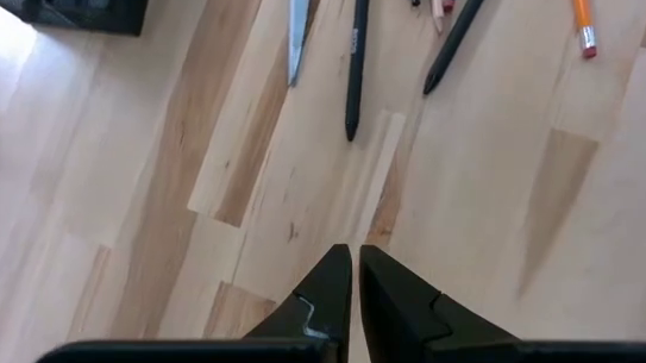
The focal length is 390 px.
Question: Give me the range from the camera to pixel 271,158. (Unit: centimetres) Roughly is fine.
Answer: About 28 centimetres

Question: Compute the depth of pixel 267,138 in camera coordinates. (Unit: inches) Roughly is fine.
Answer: About 11 inches

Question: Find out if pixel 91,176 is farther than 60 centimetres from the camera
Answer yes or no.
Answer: No

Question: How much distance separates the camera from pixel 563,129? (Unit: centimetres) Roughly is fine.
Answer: About 26 centimetres

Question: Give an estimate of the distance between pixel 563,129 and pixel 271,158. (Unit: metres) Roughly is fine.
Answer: About 0.20 metres

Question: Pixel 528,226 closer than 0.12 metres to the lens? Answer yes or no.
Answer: No

